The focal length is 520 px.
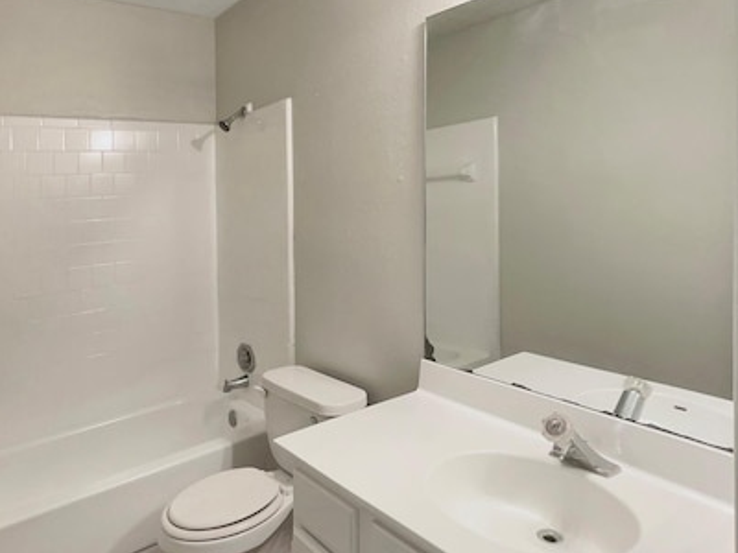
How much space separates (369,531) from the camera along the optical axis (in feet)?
3.60

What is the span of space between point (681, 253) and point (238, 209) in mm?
1920

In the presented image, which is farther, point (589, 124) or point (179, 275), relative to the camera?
point (179, 275)

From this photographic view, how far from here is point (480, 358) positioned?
152cm

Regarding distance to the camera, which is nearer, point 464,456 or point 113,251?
point 464,456

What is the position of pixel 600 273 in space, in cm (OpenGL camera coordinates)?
(54, 1, -129)

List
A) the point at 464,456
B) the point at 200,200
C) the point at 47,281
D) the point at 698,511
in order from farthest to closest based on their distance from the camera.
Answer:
1. the point at 200,200
2. the point at 47,281
3. the point at 464,456
4. the point at 698,511

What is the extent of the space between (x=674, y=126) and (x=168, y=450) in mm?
2491

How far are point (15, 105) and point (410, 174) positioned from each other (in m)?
1.80

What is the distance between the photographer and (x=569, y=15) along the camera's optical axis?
4.14 feet

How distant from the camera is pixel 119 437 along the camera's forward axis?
8.10 feet

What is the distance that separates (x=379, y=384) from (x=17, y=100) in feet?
6.49

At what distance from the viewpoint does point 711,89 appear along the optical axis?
1079mm

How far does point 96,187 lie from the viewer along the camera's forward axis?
235 cm

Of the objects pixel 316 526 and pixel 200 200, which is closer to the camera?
pixel 316 526

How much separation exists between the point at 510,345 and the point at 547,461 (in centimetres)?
33

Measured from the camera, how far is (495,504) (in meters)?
1.26

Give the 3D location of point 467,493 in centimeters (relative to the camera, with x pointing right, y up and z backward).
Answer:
(22, -49, -124)

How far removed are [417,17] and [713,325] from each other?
1.13 meters

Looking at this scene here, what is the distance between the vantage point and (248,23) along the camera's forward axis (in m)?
2.35

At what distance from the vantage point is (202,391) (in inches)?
109

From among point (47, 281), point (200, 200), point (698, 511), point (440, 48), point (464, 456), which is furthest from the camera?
point (200, 200)

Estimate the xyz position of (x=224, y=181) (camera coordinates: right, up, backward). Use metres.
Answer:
(-0.77, 0.51, -2.64)
